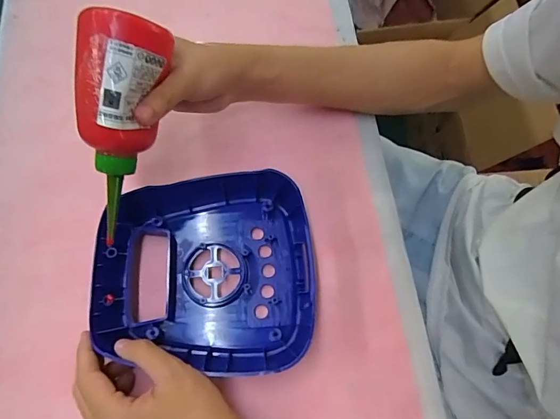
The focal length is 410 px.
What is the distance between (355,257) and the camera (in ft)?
1.289

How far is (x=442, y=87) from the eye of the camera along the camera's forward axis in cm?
40.7

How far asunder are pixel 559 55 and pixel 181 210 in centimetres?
33.8

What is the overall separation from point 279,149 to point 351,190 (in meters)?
0.088

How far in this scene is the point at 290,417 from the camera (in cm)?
32.2

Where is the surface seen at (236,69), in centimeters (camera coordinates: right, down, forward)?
(-3.8, -12.3, 36.1)

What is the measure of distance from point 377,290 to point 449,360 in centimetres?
16.5

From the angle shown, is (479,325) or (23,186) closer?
(23,186)

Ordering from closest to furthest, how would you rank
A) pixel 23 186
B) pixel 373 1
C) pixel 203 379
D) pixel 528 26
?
1. pixel 203 379
2. pixel 528 26
3. pixel 23 186
4. pixel 373 1

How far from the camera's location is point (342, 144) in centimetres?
44.6

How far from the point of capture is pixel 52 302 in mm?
359

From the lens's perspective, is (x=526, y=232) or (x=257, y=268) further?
(x=526, y=232)

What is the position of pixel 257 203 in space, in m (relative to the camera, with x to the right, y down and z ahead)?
(-0.022, -0.005, 0.395)

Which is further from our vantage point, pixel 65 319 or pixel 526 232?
pixel 526 232

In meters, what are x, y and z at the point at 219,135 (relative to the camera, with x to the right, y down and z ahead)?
(-0.063, -0.077, 0.430)

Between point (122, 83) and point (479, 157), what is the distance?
0.788 metres

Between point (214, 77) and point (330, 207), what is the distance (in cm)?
17.1

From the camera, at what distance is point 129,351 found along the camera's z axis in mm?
305

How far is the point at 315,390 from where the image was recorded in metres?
0.333

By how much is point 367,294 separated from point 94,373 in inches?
9.17

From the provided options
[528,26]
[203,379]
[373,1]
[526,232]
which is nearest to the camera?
[203,379]

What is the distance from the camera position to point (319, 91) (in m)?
0.399

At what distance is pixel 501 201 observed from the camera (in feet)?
1.677
